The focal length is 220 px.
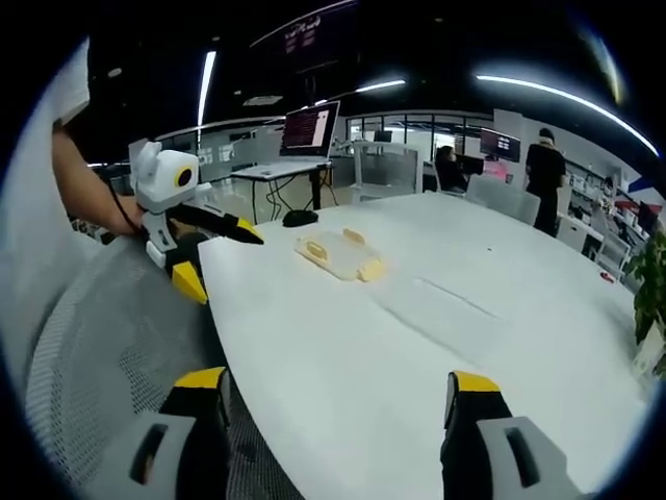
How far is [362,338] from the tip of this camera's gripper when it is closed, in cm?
12.8

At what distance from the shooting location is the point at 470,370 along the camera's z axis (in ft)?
0.630

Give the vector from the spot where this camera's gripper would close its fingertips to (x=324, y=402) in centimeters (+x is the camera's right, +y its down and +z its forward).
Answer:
(-2.1, 7.4, 5.2)

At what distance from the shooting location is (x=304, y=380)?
20.2 centimetres

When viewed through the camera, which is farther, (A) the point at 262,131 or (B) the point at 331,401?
(A) the point at 262,131

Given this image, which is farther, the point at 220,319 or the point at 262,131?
the point at 262,131

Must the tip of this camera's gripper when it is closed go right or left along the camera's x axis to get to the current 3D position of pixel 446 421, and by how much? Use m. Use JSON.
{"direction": "right", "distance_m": 0.041}

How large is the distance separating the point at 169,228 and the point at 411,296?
34.3cm

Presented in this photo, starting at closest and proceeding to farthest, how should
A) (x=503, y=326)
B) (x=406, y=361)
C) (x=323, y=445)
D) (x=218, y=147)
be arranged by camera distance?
1. (x=323, y=445)
2. (x=406, y=361)
3. (x=503, y=326)
4. (x=218, y=147)

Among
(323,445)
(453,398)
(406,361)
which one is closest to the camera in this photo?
(453,398)

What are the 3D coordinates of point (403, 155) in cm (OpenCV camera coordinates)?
(42.2, -67.3, 116.9)

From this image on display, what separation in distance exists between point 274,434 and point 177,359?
16.0cm

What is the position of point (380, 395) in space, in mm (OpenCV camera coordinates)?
(45, 125, 184)

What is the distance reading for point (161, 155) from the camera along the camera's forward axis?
0.167m

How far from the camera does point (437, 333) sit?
0.246 meters

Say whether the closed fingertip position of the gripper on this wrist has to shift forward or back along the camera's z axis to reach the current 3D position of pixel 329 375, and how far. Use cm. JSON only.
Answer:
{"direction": "forward", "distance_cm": 7.9}

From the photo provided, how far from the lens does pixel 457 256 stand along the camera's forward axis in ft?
1.354

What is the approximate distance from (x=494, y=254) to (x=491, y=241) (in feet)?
0.301

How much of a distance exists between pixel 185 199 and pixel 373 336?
0.953 feet

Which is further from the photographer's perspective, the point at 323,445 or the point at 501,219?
the point at 501,219

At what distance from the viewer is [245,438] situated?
142 mm

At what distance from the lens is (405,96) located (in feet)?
12.426

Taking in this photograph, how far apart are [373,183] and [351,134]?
4.693 m

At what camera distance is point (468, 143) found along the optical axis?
3548 millimetres

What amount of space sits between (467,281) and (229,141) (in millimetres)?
5463

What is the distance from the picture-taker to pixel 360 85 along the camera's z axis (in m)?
3.595

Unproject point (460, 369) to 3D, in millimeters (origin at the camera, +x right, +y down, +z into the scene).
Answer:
(141, 115, 196)
